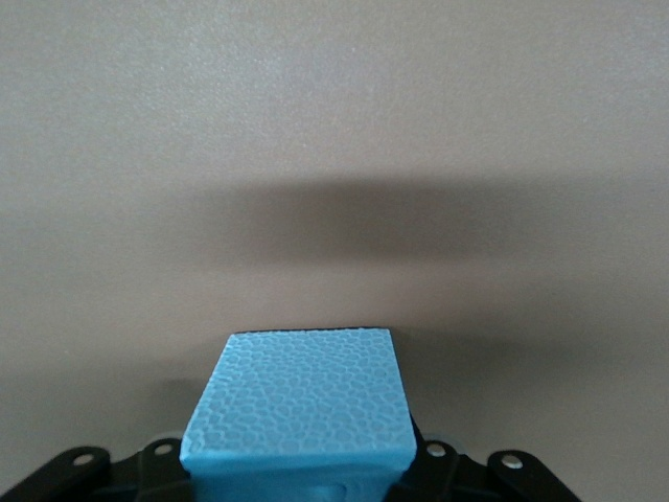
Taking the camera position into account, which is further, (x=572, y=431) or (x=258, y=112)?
(x=572, y=431)

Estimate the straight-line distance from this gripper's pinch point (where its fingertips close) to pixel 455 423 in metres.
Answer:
0.060

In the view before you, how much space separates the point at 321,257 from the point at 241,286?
0.099 feet

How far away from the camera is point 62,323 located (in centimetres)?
14.7

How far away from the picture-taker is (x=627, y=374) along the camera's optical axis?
16.3cm

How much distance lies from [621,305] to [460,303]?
0.063 meters

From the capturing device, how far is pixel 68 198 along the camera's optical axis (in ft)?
0.439

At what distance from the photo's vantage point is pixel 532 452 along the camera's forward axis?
17.3cm

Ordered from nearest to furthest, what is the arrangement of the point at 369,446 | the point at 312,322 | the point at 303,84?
1. the point at 369,446
2. the point at 303,84
3. the point at 312,322

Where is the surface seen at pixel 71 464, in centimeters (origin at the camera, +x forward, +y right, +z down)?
(10.4, -6.9, 5.4)

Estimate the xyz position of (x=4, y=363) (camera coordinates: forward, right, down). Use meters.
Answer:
(0.151, -0.125, 0.041)

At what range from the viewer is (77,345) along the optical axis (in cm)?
15.0

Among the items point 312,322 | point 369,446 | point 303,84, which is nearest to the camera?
point 369,446

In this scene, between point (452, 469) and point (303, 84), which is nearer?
point (452, 469)

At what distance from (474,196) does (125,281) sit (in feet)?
0.413

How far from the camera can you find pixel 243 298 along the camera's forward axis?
0.146m

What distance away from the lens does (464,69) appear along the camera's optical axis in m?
0.126

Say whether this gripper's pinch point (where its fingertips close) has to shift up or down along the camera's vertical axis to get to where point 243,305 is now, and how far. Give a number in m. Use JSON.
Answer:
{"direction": "up", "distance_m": 0.044}

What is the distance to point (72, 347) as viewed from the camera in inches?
5.91

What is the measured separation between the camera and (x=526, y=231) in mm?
143

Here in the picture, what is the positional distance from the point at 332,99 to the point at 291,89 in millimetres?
13

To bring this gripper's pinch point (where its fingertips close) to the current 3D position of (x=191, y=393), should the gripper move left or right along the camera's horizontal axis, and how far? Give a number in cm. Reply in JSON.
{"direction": "left", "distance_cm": 4.8}

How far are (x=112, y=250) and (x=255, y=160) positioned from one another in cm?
5.9

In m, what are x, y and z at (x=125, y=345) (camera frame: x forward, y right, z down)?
(0.150, -0.079, 0.034)

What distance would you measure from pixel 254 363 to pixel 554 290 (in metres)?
0.113

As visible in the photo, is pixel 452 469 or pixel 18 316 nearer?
pixel 452 469

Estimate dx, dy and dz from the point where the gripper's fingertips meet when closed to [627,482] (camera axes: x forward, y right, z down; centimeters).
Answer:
(1.6, 14.0, 4.0)
